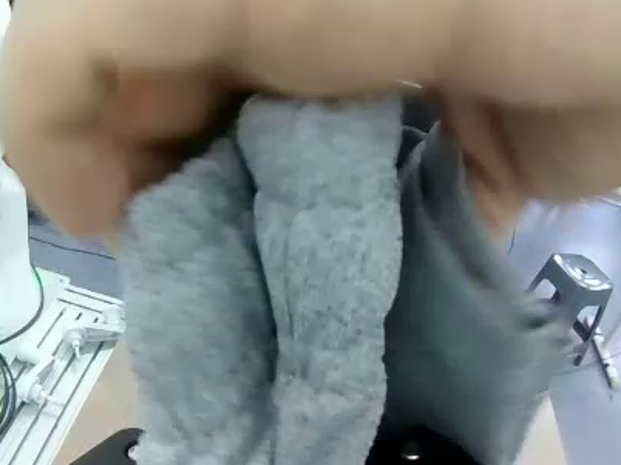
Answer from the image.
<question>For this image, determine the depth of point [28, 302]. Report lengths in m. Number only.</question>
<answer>0.777</answer>
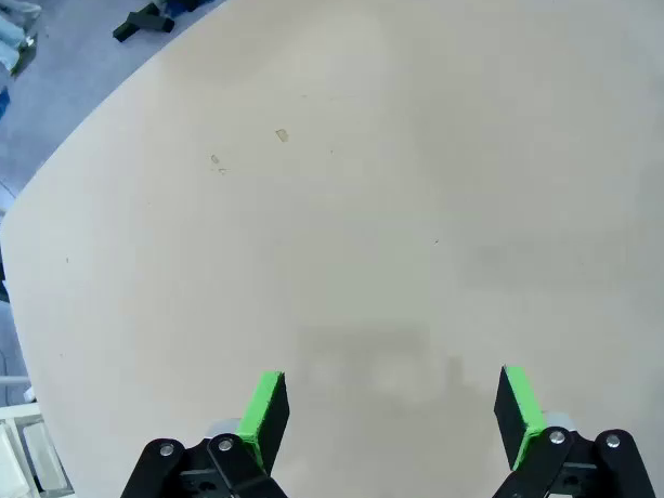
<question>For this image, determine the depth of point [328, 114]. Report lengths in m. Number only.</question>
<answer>0.277</answer>
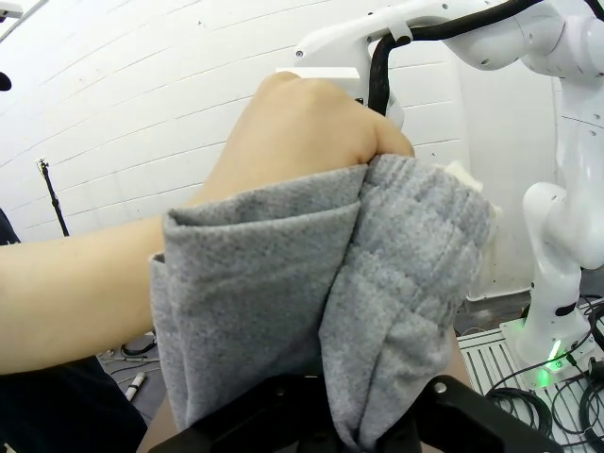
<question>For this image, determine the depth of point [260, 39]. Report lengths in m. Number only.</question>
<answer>1.562</answer>
